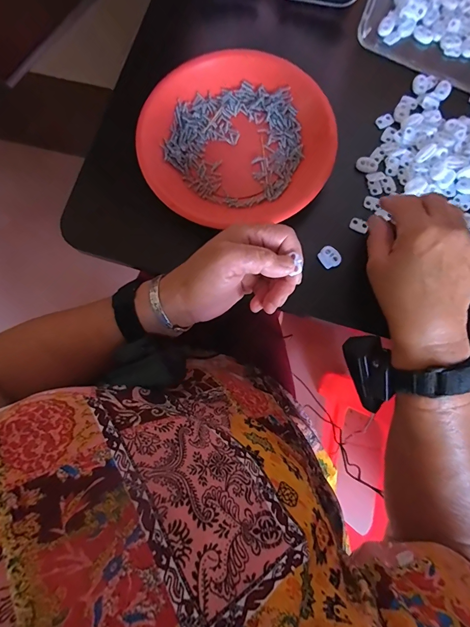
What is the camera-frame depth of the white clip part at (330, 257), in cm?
34.7
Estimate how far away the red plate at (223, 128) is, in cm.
36.2
